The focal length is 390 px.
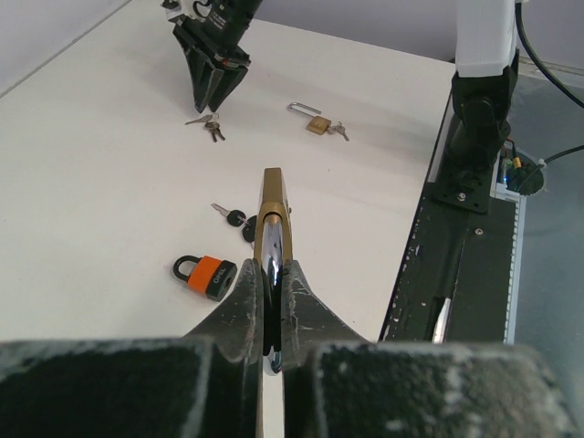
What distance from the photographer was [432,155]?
1.922 feet

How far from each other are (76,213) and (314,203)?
31.8 cm

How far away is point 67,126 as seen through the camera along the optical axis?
2.000 ft

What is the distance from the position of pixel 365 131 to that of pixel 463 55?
19.1 cm

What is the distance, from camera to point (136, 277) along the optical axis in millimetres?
456

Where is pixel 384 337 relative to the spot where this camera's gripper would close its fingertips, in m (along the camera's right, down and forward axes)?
(0.105, 0.108, 0.271)

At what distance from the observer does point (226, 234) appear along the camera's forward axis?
0.496 metres

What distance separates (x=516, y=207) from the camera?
0.525 metres

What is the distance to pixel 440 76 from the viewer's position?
702mm

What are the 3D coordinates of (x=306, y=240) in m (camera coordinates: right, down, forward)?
(0.017, 0.027, 0.492)

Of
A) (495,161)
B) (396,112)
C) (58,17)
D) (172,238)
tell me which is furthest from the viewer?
(58,17)

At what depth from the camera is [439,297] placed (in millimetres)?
449

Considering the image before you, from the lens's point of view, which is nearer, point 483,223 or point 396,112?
point 483,223

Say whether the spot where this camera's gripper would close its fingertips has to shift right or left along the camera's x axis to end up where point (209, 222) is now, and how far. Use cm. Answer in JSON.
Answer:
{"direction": "left", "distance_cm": 10.1}

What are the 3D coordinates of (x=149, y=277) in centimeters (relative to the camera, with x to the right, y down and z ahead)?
(-16.9, 7.0, 45.7)

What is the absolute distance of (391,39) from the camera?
793 mm

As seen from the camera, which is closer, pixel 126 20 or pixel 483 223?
pixel 483 223

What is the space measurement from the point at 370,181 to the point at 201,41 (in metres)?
0.313

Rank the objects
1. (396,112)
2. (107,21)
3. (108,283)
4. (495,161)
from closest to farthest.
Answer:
(108,283) < (495,161) < (396,112) < (107,21)

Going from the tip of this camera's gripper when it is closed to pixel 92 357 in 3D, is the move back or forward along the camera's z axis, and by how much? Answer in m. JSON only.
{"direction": "back", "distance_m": 0.116}

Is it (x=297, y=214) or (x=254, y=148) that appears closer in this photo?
(x=297, y=214)

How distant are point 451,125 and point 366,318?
1.160 ft

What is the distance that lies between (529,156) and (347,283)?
353 millimetres

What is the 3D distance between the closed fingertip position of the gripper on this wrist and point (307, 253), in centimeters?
33.4

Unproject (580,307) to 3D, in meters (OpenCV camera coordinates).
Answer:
(0.322, 0.098, 0.444)

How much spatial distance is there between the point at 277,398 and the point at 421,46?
82.6 cm

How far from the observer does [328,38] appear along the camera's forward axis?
77.0 centimetres
